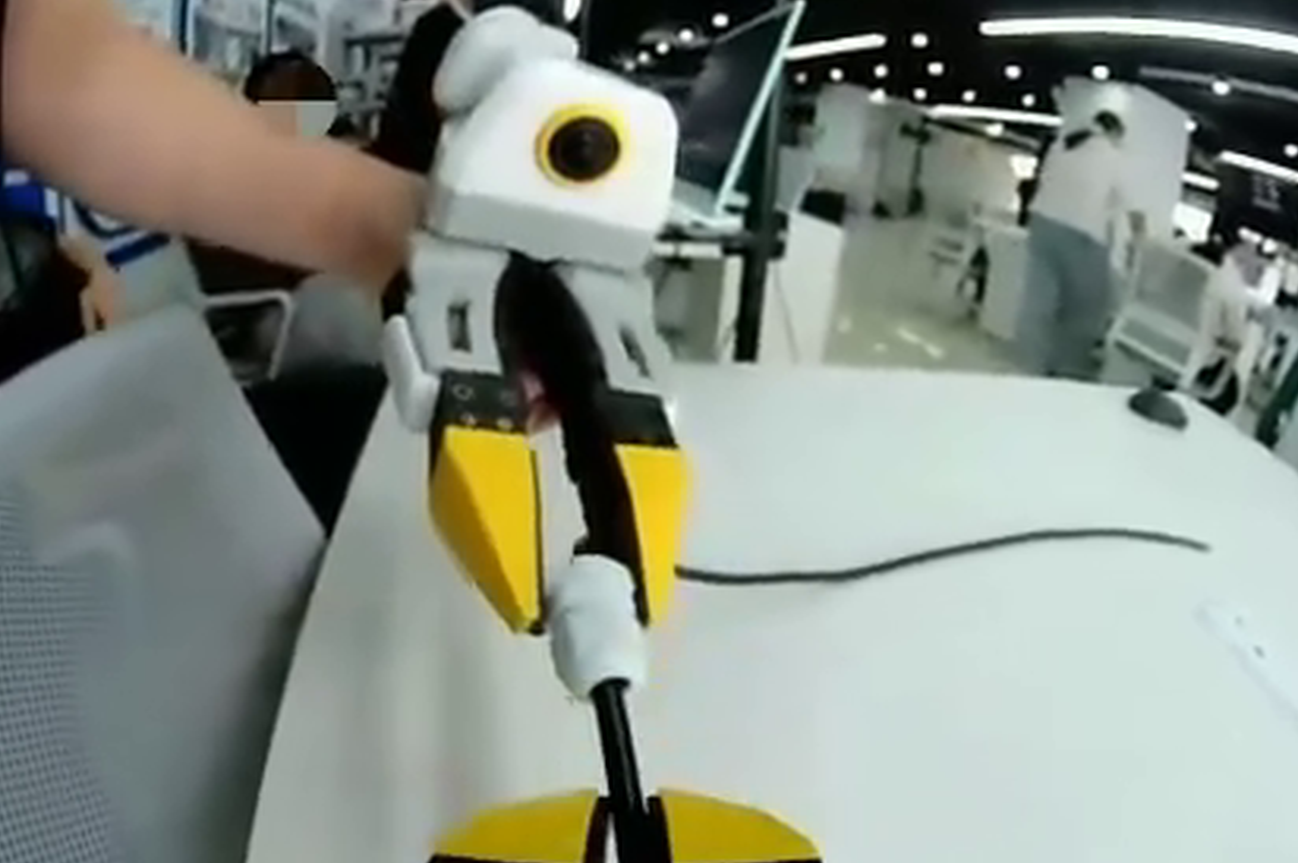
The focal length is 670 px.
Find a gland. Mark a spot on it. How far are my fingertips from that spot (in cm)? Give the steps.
Where the fingertips would meet: pixel (618, 774), depth ≈ 12.5 cm
Gland: pixel (593, 618), depth ≈ 13.9 cm
Ahead = object depth - fingertip depth = 13.9 - 12.5 = 1.4 cm
Right of the fingertips ≈ -0.5 cm
Down from the fingertips ≈ -3.0 cm
Distance = √(ahead² + right² + down²) = √(1.4² + (-0.5)² + (-3.0)²) = 3.3 cm
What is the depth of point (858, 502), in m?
0.448
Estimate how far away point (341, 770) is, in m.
0.238
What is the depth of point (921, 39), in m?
4.445
